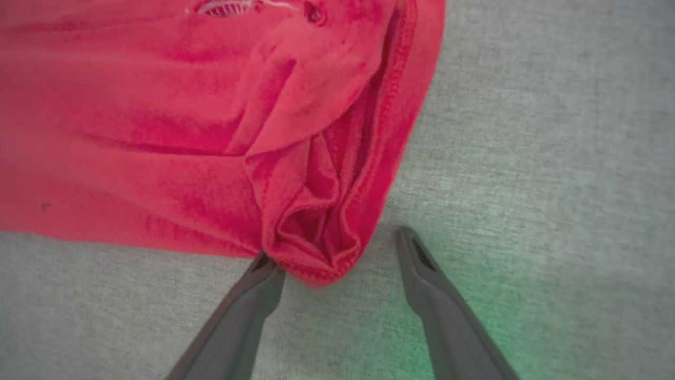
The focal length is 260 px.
1. does point <100, 130> sit further than 5 cm away from the lens
Answer in JSON.
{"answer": true}
2. does the bunched hem at <316, 233> sit further than 4 cm away from the lens
Answer in JSON.
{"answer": true}
3. does point <491, 214> sit further than 20 cm away from the lens
Answer in JSON.
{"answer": false}
4. does point <540, 288> sit further than 20 cm away from the lens
Answer in JSON.
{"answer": false}
5. does point <192, 71> sit further than 20 cm away from the lens
Answer in JSON.
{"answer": false}
6. does point <522, 89> sit further than 6 cm away from the lens
Answer in JSON.
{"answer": true}
